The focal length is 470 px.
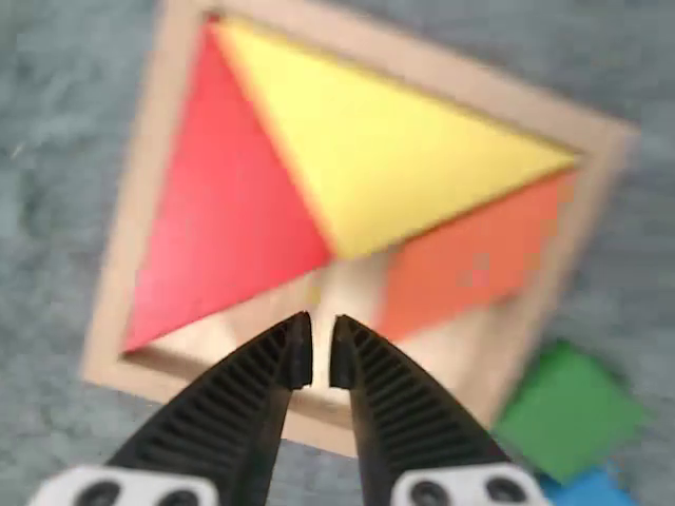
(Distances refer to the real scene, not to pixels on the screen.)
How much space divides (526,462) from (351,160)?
0.120 meters

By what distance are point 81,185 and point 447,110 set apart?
10.3 centimetres

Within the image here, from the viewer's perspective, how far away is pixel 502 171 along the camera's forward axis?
5.03 inches

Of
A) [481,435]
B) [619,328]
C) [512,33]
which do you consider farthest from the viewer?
[619,328]

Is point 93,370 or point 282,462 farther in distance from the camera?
point 282,462

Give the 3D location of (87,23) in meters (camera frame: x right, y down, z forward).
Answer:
(-0.068, -0.060, 0.123)

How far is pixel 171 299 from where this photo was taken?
0.438 feet

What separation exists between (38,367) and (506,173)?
0.495 ft

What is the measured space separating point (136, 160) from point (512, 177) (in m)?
0.099

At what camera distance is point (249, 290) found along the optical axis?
0.133 metres

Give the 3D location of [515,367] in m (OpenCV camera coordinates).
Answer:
(0.051, 0.034, 0.144)

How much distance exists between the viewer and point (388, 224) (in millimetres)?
130

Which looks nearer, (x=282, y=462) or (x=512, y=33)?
(x=512, y=33)

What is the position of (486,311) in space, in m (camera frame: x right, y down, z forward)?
(0.043, 0.018, 0.147)

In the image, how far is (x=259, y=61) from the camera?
119 millimetres

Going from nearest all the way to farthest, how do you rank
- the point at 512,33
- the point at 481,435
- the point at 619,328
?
the point at 481,435, the point at 512,33, the point at 619,328

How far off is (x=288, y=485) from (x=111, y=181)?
0.372ft

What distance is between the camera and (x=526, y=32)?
12.8cm

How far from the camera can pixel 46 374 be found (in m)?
0.148

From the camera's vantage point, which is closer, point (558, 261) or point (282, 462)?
point (558, 261)

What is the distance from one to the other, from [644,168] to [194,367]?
0.478ft

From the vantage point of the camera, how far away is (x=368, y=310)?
0.471 feet

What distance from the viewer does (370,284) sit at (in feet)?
0.465
